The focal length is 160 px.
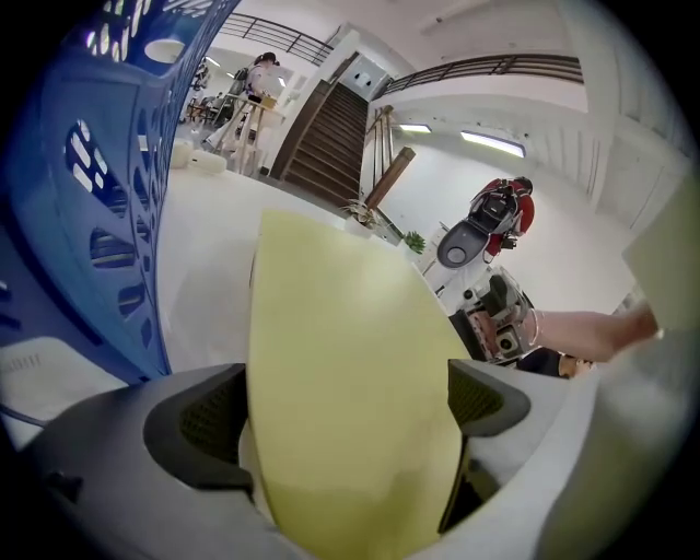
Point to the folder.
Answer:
(340, 362)

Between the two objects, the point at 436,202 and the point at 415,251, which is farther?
the point at 436,202

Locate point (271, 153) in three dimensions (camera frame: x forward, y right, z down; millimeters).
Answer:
(1551, -937, -1517)

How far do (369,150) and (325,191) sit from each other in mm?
1949

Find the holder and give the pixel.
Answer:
(100, 198)

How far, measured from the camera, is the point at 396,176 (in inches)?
81.84

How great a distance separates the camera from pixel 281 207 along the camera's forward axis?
281 millimetres

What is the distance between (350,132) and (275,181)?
2.385 meters

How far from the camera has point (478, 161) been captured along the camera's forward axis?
83.76 inches

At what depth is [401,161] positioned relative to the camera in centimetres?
193.5

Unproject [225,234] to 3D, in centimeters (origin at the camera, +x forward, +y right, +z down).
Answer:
(16.0, -14.5, -5.5)

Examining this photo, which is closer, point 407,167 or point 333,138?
point 333,138

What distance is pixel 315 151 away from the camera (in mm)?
2213

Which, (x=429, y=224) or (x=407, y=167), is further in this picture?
(x=407, y=167)

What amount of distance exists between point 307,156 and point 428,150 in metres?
2.958

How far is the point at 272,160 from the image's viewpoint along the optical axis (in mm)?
1606

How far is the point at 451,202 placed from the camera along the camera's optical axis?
2581 mm

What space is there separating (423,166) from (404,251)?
4073 mm

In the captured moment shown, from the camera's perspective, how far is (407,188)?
354.3 cm
